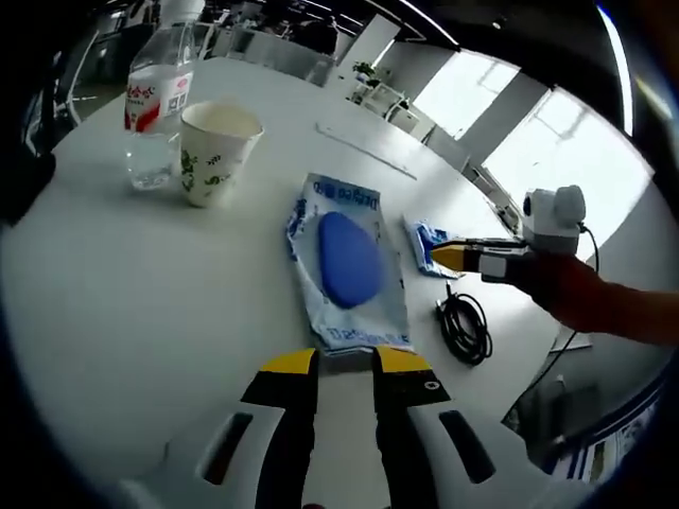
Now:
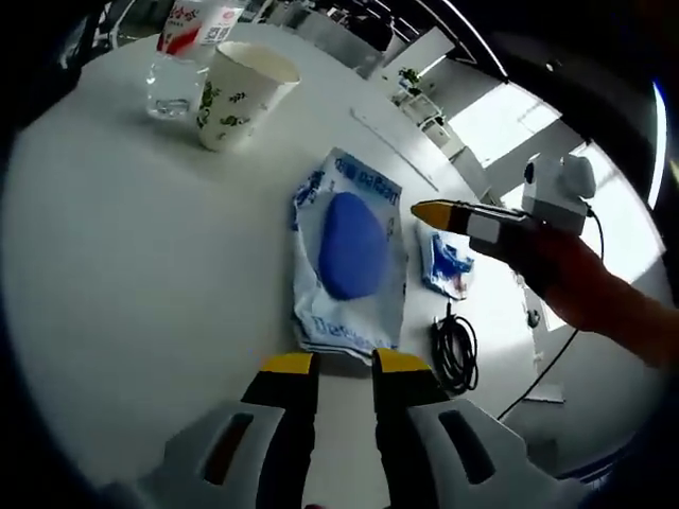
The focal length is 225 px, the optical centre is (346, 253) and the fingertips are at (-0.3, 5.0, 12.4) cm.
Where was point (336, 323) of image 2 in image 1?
[348, 328]
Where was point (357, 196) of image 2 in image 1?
[340, 213]
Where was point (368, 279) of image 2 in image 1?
[368, 284]
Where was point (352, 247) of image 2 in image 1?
[347, 261]
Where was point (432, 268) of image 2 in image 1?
[424, 257]
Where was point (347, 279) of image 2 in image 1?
[350, 290]
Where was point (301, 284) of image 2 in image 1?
[312, 305]
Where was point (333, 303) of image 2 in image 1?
[342, 313]
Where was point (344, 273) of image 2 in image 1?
[346, 286]
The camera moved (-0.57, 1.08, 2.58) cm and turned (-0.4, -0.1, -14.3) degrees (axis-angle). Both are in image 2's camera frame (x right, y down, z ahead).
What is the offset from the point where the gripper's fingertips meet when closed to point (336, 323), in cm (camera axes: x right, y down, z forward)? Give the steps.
Same point in image 1: (348, 328)
Lens distortion: small
Without the rotation = (348, 328) rotated by (0.4, 0.1, 14.3) degrees = (330, 324)
Parallax in x = 330 − 336 = -6 px, too small to triangulate
Depth by eye ≈ 14.4 cm
Right of the camera = (x − centre x) × depth ÷ focal length = (336 − 346) × 14.4 ÷ 225 = -0.6 cm
Down from the camera = (y − centre y) × depth ÷ focal length = (323 − 253) × 14.4 ÷ 225 = 4.5 cm
From the fingertips = (right, down, depth) − fingertips = (-0.6, 4.5, 14.4) − (-0.3, 5.0, 12.4) = (-0.3, -0.5, 2.0) cm
Between the fingers? no
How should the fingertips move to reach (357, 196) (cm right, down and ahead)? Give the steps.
Same point in image 1: (340, 213)
Lens distortion: small
Without the rotation = (340, 213) rotated by (0.4, 0.1, 14.3) degrees = (351, 211)
Parallax in y = 211 − 196 = 15 px
Pixels from centre = 211 − 253 = -42 px
Depth = (focal length × move down − pixels from centre × move ahead) ÷ parallax = (225 × 1.08 − (-42) × 2.58) ÷ 15 = (243 − (-108.36)) ÷ 15 = 351.36 ÷ 15 = 23.4 cm
Right of the camera = (x − centre x) × depth ÷ focal length = (357 − 346) × 23.4 ÷ 225 = 1.1 cm
Down from the camera = (y − centre y) × depth ÷ focal length = (196 − 253) × 23.4 ÷ 225 = -5.9 cm
From the fingertips = (right, down, depth) − fingertips = (1.1, -5.9, 23.4) − (-0.3, 5.0, 12.4) = (1.4, -10.9, 11.0) cm
Between the fingers? no
